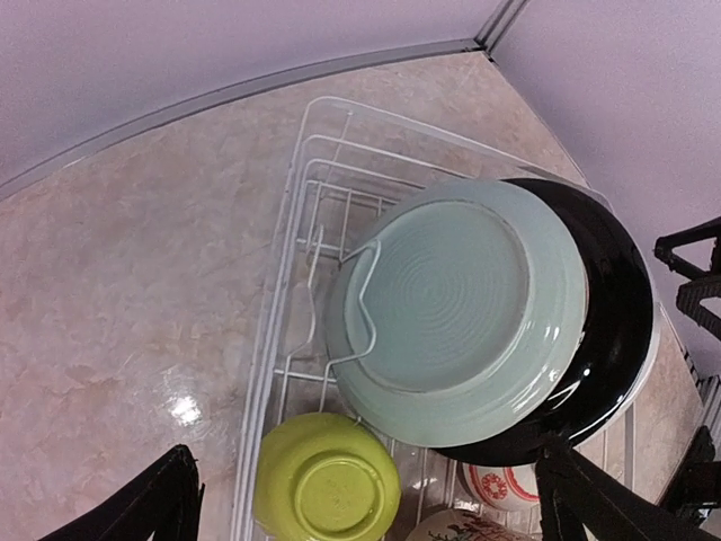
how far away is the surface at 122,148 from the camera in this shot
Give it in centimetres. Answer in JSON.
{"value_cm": 33.7}

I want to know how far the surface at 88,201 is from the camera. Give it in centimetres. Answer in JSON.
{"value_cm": 31.0}

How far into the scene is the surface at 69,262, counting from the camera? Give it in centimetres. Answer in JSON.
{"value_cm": 28.6}

